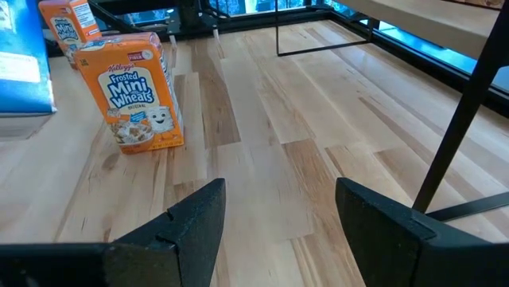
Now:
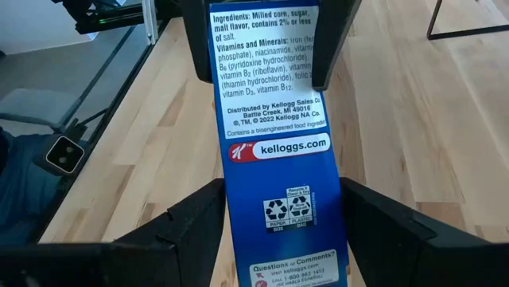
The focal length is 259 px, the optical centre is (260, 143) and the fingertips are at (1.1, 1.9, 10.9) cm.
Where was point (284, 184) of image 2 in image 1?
out of view
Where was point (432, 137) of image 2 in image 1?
[287, 105]
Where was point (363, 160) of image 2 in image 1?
[237, 128]
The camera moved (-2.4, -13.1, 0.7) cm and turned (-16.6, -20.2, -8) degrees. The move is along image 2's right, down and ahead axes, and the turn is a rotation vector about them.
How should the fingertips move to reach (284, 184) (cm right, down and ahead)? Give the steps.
Match in image 1: out of view, so can't triangulate
Depth by eye ≈ 8.5 cm
Right of the camera = (x - centre x) × depth / focal length = (284 - 260) × 8.5 / 259 = 0.8 cm
Down from the camera = (y - centre y) × depth / focal length = (184 - 143) × 8.5 / 259 = 1.3 cm
Offset = (right, down, depth) - fingertips = (0.8, 1.3, 8.5) - (1.1, 1.9, 10.9) = (-0.3, -0.6, -2.4) cm
Would closing now pinch that exact spot? maybe
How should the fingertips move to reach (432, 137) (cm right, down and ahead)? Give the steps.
Match in image 1: (287, 105)
Lens distortion: small
Without the rotation = (287, 105) rotated by (16.6, 20.2, 8) degrees = (408, 25)
Shift in y = 25 - 137 = -112 px
Pixels from centre = 25 - 143 = -118 px
Depth = (focal length × move down - pixels from centre × move ahead) / shift = (259 × (-13.1) - (-118) × 0.7) / (-112) = (-3392.9 - (-82.6)) / (-112) = -3310.3 / (-112) = 29.6 cm
Right of the camera ≈ 19.9 cm
Down from the camera ≈ -0.7 cm
Offset = (right, down, depth) - fingertips = (19.9, -0.7, 29.6) - (1.1, 1.9, 10.9) = (18.8, -2.6, 18.7) cm
Would closing now pinch that exact spot? no
